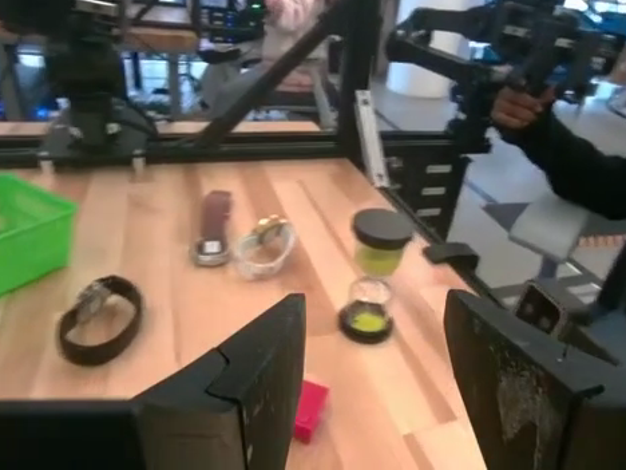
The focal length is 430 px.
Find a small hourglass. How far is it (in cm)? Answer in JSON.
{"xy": [381, 226], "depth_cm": 31.4}
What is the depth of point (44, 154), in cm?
54.1
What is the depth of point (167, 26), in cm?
172.8
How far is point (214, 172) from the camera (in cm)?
60.0
